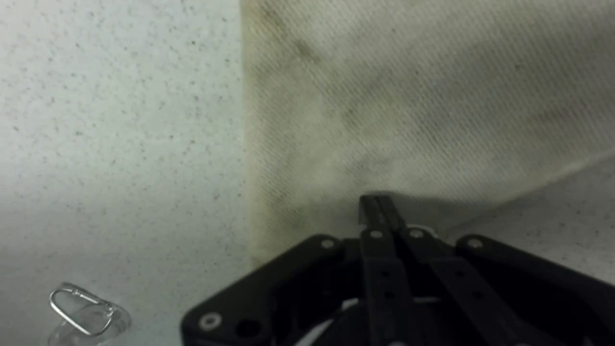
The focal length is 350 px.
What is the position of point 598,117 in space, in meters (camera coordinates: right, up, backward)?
(0.117, 0.023, -0.143)

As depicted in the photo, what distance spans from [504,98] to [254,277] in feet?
0.40

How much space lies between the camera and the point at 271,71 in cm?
15.8

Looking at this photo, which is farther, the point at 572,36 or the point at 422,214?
the point at 422,214

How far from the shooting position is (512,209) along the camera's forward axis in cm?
17.1

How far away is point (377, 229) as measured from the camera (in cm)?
13.0

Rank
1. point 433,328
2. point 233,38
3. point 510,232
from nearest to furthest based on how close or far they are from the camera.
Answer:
point 433,328, point 233,38, point 510,232

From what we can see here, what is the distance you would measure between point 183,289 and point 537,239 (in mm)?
230

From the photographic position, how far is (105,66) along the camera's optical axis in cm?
17.6

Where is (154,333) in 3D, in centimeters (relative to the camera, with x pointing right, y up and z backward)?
(-13.2, -13.7, -30.2)

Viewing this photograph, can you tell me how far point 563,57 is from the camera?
134 mm

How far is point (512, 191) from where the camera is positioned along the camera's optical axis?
167 millimetres

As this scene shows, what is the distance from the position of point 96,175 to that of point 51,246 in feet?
0.31

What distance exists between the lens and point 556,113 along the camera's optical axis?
14.5 cm

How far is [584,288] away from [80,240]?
287 mm

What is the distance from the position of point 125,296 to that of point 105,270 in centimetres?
3.0

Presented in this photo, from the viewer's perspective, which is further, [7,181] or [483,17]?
[7,181]

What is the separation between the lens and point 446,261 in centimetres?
10.3

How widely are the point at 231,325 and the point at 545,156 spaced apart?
0.485 feet

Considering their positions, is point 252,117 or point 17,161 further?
point 17,161

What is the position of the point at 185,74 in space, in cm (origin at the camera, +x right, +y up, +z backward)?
(-5.9, 4.8, -17.0)

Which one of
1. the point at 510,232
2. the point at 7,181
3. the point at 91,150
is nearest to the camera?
the point at 510,232

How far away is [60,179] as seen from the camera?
22.4 cm
